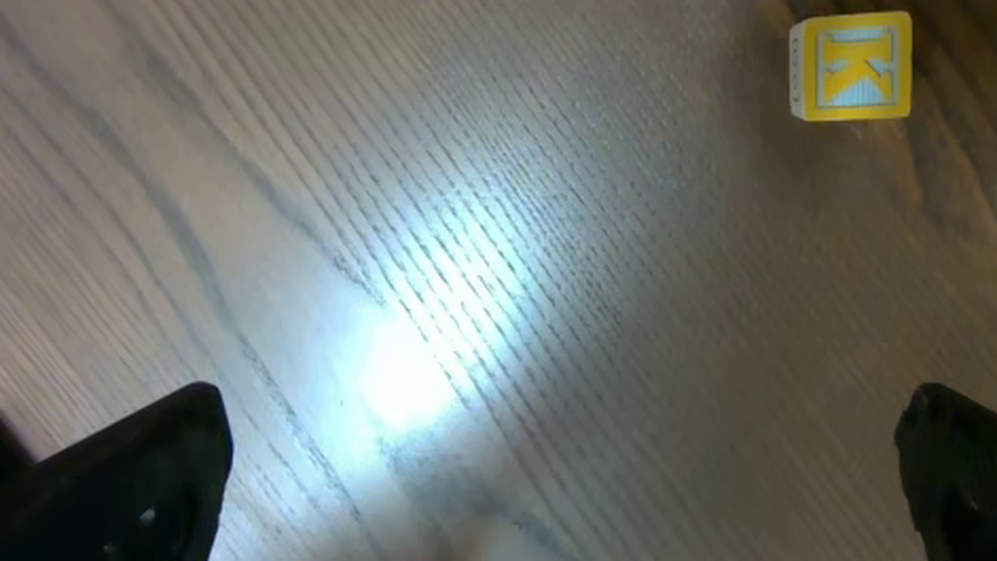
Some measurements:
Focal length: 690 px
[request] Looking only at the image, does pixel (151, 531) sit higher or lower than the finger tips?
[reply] lower
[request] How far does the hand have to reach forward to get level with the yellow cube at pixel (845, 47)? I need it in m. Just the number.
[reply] 0.12
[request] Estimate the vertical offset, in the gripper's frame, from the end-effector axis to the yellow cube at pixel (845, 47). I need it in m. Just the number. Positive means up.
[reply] 0.02
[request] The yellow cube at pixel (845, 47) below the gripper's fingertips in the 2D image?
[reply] no
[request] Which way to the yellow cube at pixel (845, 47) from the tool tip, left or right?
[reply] right
